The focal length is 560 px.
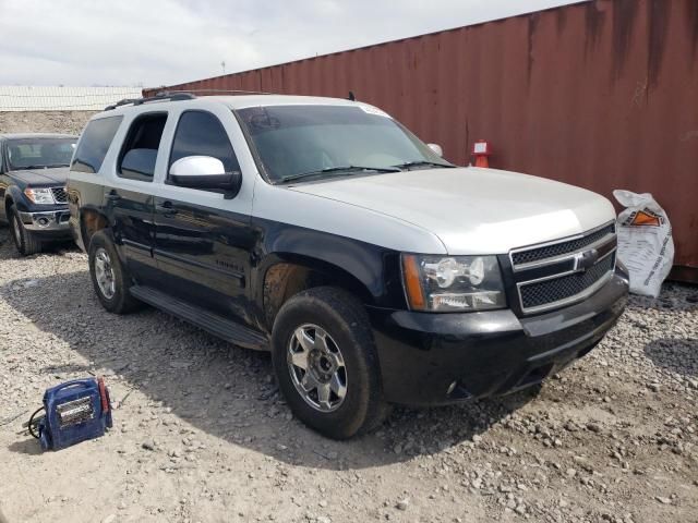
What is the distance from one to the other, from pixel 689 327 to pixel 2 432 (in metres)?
4.94

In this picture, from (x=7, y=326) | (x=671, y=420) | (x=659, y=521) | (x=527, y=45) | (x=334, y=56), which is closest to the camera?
(x=659, y=521)

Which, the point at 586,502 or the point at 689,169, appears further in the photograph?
the point at 689,169

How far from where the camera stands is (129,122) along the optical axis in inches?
185

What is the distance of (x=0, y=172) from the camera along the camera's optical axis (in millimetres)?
8547

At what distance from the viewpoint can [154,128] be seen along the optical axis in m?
4.37

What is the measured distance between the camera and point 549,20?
19.3 feet

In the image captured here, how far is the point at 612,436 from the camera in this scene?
3012 millimetres

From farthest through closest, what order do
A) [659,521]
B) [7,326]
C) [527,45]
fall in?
[527,45], [7,326], [659,521]

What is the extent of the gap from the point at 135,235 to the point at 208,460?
223 centimetres

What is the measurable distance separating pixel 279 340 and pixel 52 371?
2022mm

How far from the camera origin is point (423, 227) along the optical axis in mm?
2537

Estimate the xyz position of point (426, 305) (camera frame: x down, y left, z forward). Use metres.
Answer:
(0.20, -0.35, 2.50)

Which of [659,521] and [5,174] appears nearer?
[659,521]

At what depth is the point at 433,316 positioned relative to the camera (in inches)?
97.7

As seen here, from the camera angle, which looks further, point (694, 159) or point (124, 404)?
point (694, 159)

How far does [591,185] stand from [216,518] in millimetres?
5022

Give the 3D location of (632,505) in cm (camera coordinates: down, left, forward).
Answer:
(109, -126, 248)

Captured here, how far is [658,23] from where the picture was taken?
5266mm

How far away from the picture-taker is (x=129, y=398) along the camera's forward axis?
3604mm

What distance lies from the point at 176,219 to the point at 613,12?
4669 millimetres

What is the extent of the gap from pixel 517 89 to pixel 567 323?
426cm

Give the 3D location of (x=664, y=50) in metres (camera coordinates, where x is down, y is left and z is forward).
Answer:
(-2.00, -2.99, 5.28)
